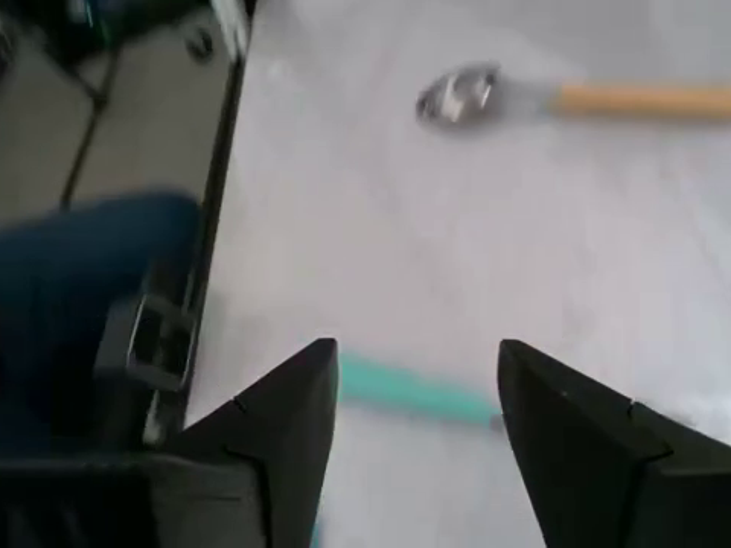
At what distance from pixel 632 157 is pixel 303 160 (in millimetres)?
215

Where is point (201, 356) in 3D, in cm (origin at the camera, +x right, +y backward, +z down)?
(-10.4, -31.3, 5.3)

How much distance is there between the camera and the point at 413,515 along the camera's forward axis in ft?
0.723

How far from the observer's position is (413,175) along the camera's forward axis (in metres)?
0.313

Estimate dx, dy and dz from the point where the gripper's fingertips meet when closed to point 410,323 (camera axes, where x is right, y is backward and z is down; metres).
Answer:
(0.012, -0.157, 0.008)

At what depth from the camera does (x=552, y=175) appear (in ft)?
0.894

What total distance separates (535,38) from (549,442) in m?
0.319

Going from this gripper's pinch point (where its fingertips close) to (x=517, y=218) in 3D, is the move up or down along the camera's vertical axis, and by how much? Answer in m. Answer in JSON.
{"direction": "up", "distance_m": 0.050}

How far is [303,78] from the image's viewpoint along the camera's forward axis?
1.343 ft

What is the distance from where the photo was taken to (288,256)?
324 millimetres

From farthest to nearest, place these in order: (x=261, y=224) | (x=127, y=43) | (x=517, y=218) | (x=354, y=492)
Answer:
1. (x=127, y=43)
2. (x=261, y=224)
3. (x=517, y=218)
4. (x=354, y=492)

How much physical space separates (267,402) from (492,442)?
175 millimetres

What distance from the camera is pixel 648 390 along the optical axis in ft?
0.677

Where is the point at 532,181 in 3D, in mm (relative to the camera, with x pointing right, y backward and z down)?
(95, -276, -52)

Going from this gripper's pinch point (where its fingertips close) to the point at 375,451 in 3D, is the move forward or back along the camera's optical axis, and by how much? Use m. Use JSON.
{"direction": "forward", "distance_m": 0.132}

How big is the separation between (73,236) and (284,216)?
0.374 metres

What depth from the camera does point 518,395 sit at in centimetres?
9.2

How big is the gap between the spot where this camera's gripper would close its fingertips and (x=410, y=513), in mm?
144

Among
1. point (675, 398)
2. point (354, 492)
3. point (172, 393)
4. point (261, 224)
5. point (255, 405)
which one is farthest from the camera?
point (261, 224)

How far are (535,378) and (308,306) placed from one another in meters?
0.222

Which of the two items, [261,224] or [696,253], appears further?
[261,224]

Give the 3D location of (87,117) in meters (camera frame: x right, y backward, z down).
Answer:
(-1.261, -2.224, -0.709)

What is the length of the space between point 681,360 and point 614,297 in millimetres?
39

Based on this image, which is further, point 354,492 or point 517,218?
point 517,218

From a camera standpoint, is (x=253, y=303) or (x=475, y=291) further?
(x=253, y=303)

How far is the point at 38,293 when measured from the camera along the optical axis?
56.3cm

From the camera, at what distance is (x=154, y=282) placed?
0.303 m
